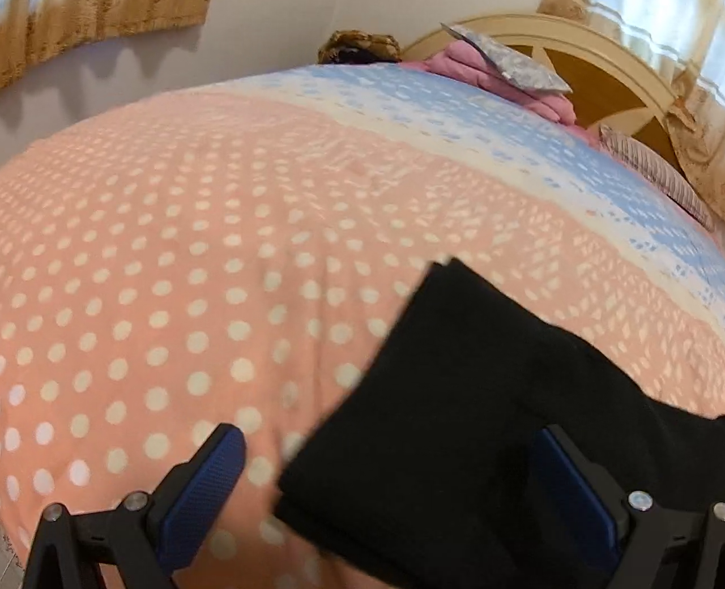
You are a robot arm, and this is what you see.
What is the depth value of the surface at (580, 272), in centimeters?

23.7 centimeters

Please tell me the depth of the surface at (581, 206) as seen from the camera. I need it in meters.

0.349 meters

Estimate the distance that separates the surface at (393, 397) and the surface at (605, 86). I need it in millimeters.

1791 millimeters

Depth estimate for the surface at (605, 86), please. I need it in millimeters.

1092 millimeters

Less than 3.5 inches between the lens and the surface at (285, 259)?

no

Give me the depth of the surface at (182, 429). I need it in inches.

3.8 inches

